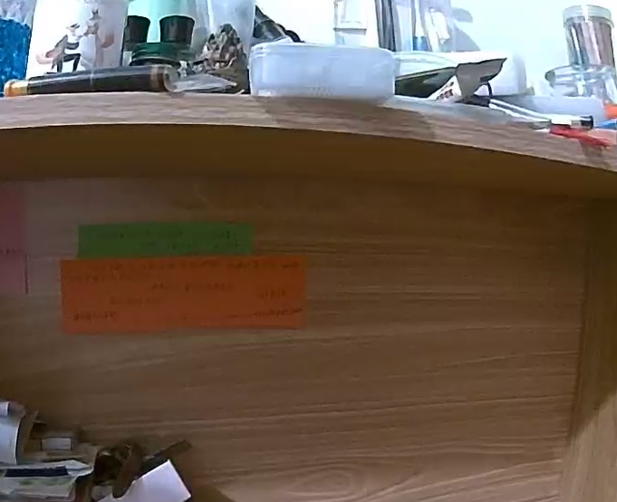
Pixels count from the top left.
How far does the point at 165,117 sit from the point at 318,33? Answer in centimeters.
Somewhere around 28.2cm.
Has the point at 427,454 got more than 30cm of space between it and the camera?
Yes
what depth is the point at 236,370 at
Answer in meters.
I'd estimate 0.463m.
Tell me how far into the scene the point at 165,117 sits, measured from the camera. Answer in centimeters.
Somewhere near 23.2cm.
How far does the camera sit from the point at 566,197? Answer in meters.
Somewhere near 0.550m.
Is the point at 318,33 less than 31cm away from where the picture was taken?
No
